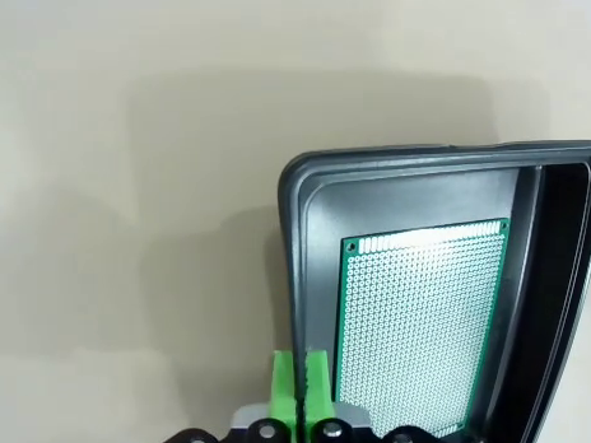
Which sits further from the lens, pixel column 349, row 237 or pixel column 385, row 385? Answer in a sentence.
Pixel column 385, row 385 is more distant.
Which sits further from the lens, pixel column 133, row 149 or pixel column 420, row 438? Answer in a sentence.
Pixel column 133, row 149 is more distant.
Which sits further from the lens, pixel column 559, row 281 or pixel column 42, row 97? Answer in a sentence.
Pixel column 559, row 281 is more distant.
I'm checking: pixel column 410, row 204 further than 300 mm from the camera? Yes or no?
no
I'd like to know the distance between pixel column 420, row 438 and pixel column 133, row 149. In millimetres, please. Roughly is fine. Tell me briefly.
Estimated: 120 mm.
